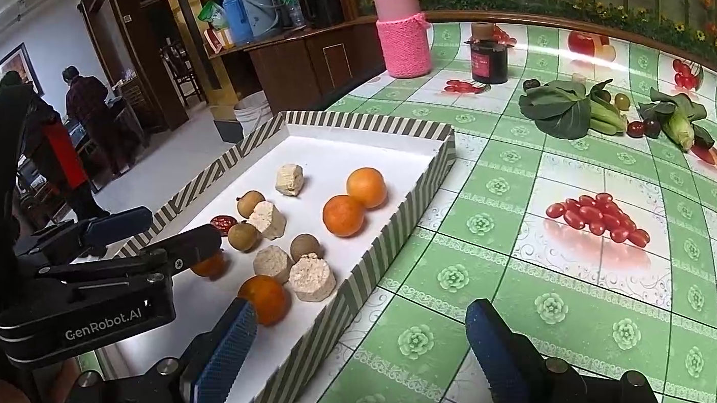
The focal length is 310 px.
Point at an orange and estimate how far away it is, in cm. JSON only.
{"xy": [262, 290], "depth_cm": 18.8}
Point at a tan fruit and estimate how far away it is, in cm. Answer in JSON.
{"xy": [250, 199], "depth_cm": 26.8}
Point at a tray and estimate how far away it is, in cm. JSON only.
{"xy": [415, 153], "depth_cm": 29.1}
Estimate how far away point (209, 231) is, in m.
0.158
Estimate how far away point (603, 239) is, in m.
0.182
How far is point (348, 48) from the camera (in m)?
1.344
